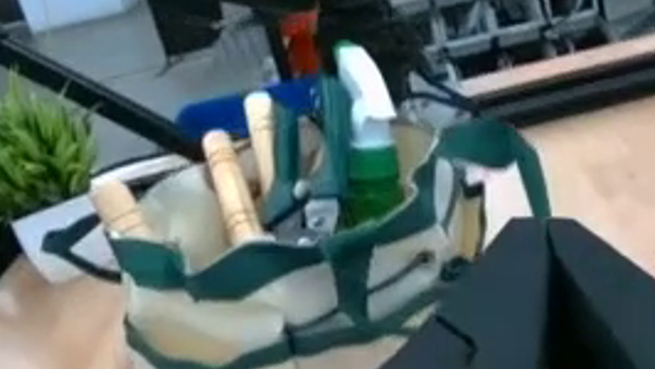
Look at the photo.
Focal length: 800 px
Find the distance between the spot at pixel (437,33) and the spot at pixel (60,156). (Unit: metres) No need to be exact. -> 1.80 meters.
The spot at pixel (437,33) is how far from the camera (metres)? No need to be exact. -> 2.33 meters.
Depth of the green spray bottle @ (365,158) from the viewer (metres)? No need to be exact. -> 0.42 meters.
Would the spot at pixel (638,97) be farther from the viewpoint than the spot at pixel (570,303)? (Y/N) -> Y.
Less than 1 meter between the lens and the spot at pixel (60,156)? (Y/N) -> Y.
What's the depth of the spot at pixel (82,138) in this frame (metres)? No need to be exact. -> 0.70 meters.
